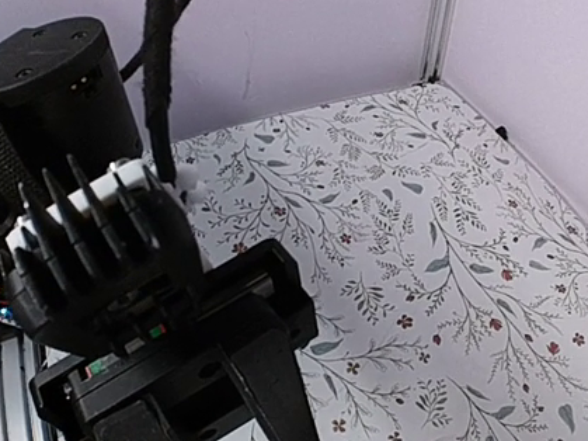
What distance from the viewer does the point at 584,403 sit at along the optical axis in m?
0.42

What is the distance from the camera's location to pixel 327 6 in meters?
0.70

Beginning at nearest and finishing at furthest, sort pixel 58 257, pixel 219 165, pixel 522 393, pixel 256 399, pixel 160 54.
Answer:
pixel 58 257, pixel 160 54, pixel 256 399, pixel 522 393, pixel 219 165

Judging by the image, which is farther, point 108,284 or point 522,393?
point 522,393

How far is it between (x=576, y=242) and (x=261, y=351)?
585 mm

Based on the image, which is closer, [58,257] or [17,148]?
[58,257]

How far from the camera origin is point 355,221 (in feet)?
1.93

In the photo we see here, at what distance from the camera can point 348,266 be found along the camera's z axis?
1.781 ft

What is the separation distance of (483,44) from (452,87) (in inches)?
4.88

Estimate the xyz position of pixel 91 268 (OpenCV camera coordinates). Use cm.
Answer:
(-3.2, 0.7, 7.1)

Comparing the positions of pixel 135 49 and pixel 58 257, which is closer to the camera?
pixel 58 257

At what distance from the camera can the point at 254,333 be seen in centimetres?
13.9

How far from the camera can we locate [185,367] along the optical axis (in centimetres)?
13.5

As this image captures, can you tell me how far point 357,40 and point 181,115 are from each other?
31.9 cm

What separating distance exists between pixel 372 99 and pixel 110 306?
29.42 inches

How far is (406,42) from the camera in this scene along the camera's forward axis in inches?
32.04

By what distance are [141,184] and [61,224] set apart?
0.02 m

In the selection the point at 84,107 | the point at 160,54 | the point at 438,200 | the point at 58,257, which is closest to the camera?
the point at 58,257

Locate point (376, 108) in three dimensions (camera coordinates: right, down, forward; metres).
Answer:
(0.134, -0.182, 0.758)

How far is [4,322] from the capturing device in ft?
1.54

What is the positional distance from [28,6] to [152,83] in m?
0.58

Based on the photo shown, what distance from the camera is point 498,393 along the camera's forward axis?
17.07 inches

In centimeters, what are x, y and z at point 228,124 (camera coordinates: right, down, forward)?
(-10.9, -16.2, 78.9)
